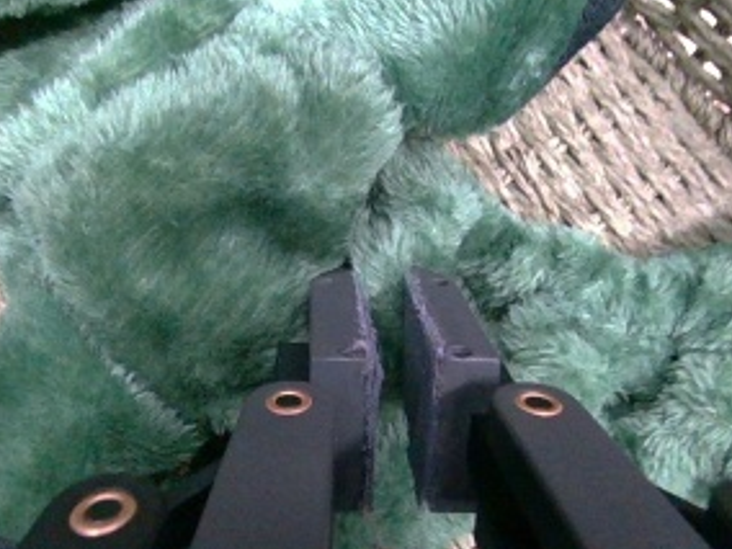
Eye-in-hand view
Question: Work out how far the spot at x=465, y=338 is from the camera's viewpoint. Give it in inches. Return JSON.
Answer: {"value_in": 3.3}

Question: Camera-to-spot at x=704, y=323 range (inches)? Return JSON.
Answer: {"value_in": 5.7}

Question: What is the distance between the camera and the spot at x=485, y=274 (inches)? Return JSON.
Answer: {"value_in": 4.8}

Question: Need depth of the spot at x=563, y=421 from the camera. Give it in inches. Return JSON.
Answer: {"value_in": 2.7}

